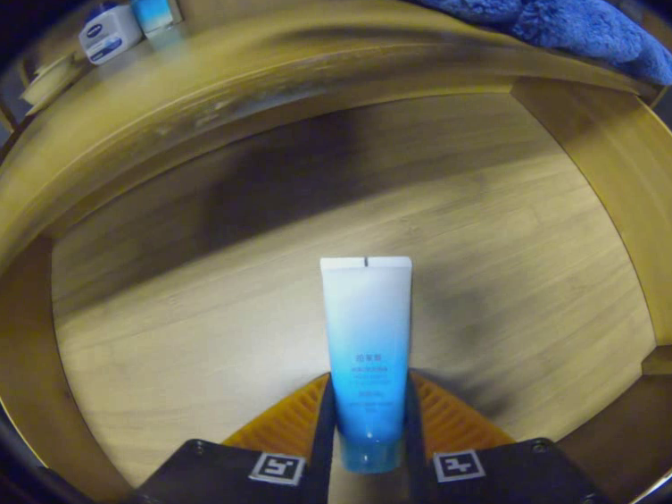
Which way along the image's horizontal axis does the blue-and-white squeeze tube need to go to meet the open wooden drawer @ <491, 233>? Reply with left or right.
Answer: right
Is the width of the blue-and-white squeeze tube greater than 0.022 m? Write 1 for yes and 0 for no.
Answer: 1
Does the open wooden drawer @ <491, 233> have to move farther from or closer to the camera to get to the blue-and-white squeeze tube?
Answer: closer
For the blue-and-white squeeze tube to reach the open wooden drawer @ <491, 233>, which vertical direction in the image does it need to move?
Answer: up
